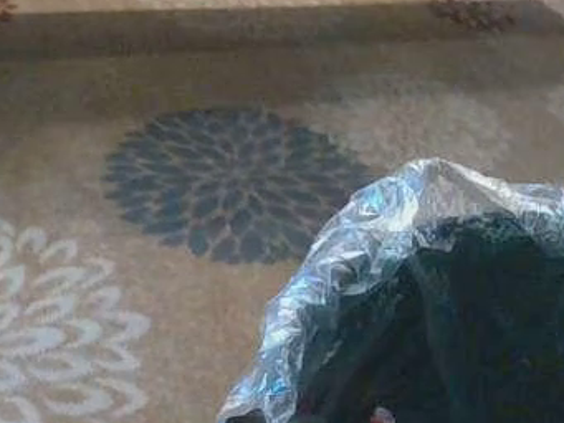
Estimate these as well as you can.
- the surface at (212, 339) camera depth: 680 mm.
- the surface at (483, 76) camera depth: 1288 mm.
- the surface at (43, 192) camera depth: 838 mm.
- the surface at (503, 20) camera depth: 1541 mm.
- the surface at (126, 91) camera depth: 1073 mm.
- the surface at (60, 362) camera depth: 628 mm.
